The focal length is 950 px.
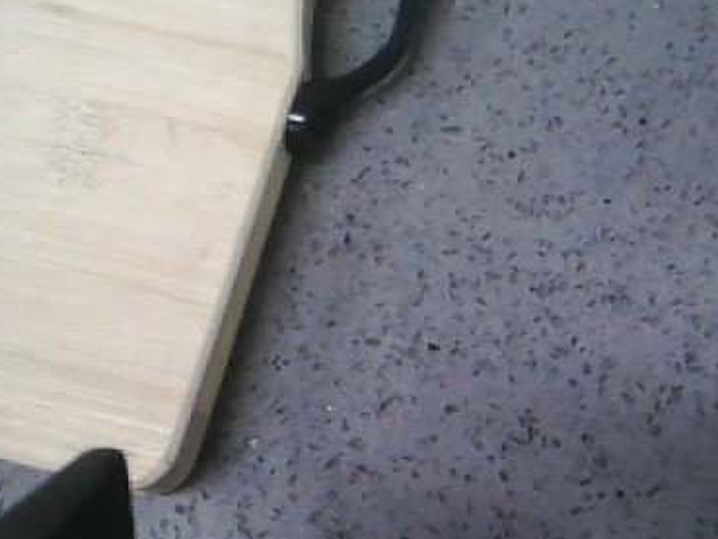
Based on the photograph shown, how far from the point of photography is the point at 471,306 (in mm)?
217

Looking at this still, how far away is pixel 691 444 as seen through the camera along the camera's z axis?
0.665ft

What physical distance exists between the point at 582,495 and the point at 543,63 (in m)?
0.10

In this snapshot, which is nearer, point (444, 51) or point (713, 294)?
point (713, 294)

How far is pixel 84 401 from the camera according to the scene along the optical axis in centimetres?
19.9

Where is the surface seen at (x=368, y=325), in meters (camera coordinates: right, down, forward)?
(0.002, 0.013, 0.217)

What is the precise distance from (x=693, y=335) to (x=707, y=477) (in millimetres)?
31

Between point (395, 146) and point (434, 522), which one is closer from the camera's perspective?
point (434, 522)

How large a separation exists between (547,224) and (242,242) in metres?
0.07

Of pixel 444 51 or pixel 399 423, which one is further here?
pixel 444 51

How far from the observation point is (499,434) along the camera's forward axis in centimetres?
20.7

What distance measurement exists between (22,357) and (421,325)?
83 millimetres

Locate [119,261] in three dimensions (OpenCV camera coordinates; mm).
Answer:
(-50, -2, 208)

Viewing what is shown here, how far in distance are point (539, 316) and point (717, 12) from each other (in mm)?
93

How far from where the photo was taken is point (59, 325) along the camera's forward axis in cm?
20.5

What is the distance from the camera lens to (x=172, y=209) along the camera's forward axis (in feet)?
0.69

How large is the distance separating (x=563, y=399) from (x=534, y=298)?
24 millimetres

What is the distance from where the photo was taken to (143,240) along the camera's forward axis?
20.9 cm

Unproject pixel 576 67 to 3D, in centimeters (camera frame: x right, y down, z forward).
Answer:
(5.4, -5.1, 23.3)

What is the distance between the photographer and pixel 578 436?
8.10 inches

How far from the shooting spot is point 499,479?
0.20 meters
